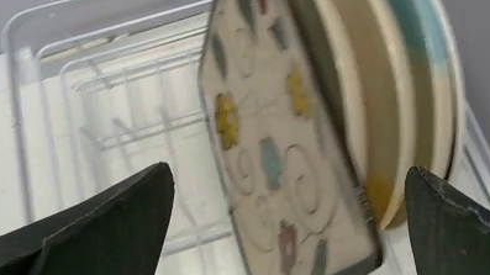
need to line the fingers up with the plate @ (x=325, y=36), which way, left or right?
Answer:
right
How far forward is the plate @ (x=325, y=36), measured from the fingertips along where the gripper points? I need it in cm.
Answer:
around 12.1 centimetres
